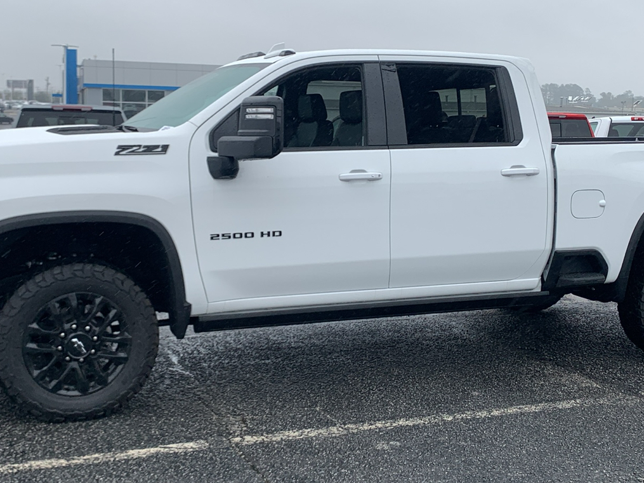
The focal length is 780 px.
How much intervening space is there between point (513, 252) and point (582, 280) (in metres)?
0.57

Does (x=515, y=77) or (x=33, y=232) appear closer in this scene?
(x=33, y=232)

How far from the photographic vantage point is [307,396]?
15.3ft

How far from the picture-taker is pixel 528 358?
5.58m

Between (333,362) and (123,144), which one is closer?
(123,144)

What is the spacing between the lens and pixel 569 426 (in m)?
4.27

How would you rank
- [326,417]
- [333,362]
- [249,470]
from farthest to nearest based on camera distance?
[333,362] > [326,417] > [249,470]

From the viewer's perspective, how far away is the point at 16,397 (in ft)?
13.0

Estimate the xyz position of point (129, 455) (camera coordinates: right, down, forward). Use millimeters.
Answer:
(-929, 1033, 3762)

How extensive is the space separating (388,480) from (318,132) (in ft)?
6.51

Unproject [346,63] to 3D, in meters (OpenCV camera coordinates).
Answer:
(0.14, -1.04, 4.57)

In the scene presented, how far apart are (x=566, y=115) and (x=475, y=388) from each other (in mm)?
7927

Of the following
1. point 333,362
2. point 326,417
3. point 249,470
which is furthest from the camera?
point 333,362

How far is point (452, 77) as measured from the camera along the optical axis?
4920 mm

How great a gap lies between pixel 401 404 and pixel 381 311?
55cm

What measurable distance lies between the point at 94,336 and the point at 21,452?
657 mm

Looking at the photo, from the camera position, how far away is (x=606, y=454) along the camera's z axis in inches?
154

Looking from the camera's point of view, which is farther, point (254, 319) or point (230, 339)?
point (230, 339)

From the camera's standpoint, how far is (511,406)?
4583mm

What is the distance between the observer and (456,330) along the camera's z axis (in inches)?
251

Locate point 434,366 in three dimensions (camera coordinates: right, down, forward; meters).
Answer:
(0.76, 0.85, 5.36)

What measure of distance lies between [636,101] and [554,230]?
20.1 ft

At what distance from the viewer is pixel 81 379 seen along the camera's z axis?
13.3 ft
